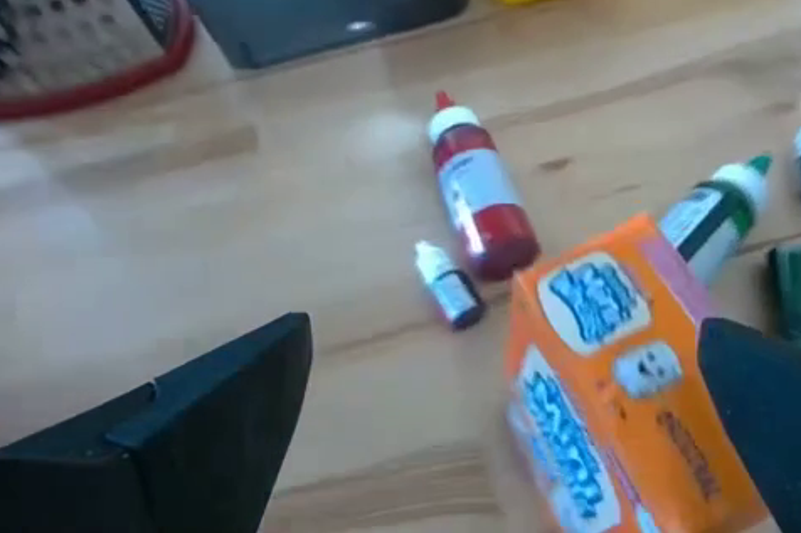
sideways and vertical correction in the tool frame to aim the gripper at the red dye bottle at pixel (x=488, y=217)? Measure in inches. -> right by 0.2 in, down by 0.8 in
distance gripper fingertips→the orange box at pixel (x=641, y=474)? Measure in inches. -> approximately 1.6 in
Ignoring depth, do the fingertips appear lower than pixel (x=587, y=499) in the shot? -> nope
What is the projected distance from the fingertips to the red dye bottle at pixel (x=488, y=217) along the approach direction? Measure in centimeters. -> approximately 14.6 cm
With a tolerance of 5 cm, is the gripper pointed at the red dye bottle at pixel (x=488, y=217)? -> yep
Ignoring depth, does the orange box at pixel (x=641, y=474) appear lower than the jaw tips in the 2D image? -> yep
